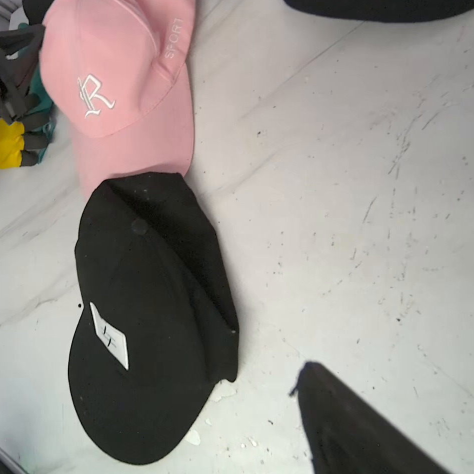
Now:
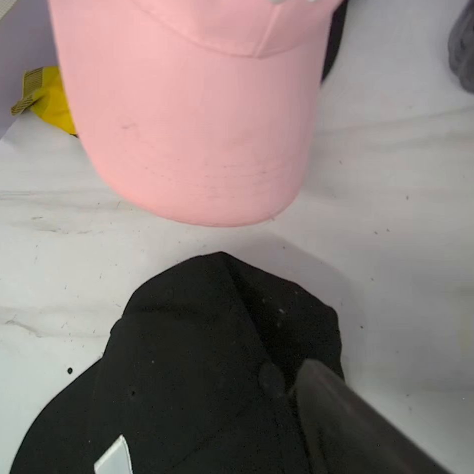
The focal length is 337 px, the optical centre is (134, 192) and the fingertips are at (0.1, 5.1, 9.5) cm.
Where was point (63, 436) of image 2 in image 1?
[85, 339]
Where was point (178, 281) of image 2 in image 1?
[88, 210]
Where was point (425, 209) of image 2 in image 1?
[213, 83]
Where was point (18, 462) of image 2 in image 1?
[69, 370]
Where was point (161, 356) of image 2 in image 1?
[92, 253]
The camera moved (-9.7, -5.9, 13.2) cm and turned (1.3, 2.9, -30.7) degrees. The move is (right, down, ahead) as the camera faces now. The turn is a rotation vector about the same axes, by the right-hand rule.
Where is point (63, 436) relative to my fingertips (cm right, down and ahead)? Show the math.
In image 1: (85, 339)
Lens distortion: small
With the camera's turn undone = (85, 339) rotated by (-1.3, -2.9, 30.7) degrees = (-4, 299)
Disparity in y = 299 − 436 = -137 px
Pixels from centre = 299 − 192 = 107 px
Depth = (focal length × move down − pixels from centre × move ahead) / disparity = (337 × (-5.9) − 107 × 13.2) / (-137) = (-1988.3 − 1412.4) / (-137) = -3400.7 / (-137) = 24.8 cm
Right of the camera ≈ -5.3 cm
Down from the camera ≈ 16.8 cm
From the fingertips = (right, down, depth) − fingertips = (-5.3, 16.8, 24.8) − (0.1, 5.1, 9.5) = (-5.4, 11.7, 15.3) cm
Between the fingers? no
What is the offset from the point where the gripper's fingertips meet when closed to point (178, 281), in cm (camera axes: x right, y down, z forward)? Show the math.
In image 1: (88, 210)
Lens distortion: small
With the camera's turn undone = (88, 210) rotated by (-1.3, -2.9, 30.7) degrees = (66, 187)
Disparity in x = 66 − 178 = -112 px
Pixels from centre = 66 − 134 = -68 px
Depth = (focal length × move right − pixels from centre × move ahead) / disparity = (337 × (-9.7) − (-68) × 13.2) / (-112) = (-3268.9 − (-897.6)) / (-112) = -2371.3 / (-112) = 21.2 cm
Right of the camera ≈ 2.8 cm
Down from the camera ≈ 5.3 cm
From the fingertips = (right, down, depth) − fingertips = (2.8, 5.3, 21.2) − (0.1, 5.1, 9.5) = (2.7, 0.2, 11.7) cm
Between the fingers? no
